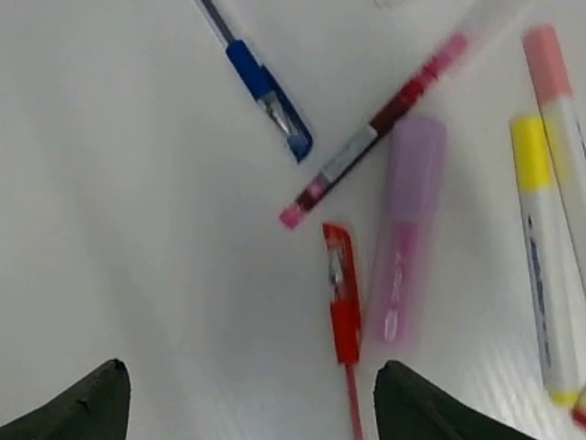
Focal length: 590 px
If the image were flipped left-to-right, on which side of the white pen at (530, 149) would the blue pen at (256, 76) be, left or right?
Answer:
right
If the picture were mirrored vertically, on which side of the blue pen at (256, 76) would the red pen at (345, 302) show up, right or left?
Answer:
right
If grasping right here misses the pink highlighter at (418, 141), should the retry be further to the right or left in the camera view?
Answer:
right
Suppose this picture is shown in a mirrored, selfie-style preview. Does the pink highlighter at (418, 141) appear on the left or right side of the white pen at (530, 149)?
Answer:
right
